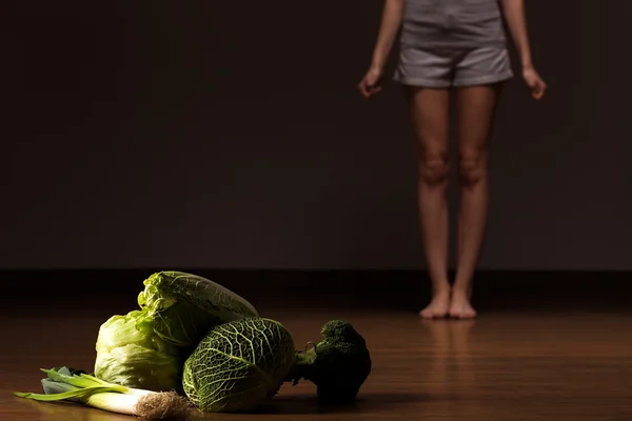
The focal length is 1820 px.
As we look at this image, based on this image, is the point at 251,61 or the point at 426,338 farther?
the point at 251,61

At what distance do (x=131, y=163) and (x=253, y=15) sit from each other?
2.63 ft

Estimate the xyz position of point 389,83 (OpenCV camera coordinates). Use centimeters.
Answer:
(30, -52, 752)

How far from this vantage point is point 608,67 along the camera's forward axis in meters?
7.48

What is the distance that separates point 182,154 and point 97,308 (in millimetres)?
1877

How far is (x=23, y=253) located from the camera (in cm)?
760

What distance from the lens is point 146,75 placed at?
24.9 feet

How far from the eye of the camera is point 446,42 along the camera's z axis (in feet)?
17.7

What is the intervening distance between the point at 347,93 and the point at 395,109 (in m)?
0.21

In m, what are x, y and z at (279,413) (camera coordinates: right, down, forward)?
(-0.06, 0.35, 3.15)

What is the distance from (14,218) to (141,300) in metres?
4.43

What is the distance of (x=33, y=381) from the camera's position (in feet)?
11.9

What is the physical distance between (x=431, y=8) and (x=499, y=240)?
7.48 feet

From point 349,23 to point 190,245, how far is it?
1134 mm

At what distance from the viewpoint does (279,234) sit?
7583mm

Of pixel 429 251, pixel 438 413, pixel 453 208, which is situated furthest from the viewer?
pixel 453 208

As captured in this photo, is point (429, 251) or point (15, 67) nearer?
point (429, 251)

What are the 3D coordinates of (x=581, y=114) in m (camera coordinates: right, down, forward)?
(1.10, -0.40, 7.50)

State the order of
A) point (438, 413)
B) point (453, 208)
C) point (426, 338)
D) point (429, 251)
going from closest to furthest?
1. point (438, 413)
2. point (426, 338)
3. point (429, 251)
4. point (453, 208)

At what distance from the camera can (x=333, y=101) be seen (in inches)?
296

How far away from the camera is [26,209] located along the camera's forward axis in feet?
25.0

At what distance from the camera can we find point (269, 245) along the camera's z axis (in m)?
7.58

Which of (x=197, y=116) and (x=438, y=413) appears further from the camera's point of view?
(x=197, y=116)
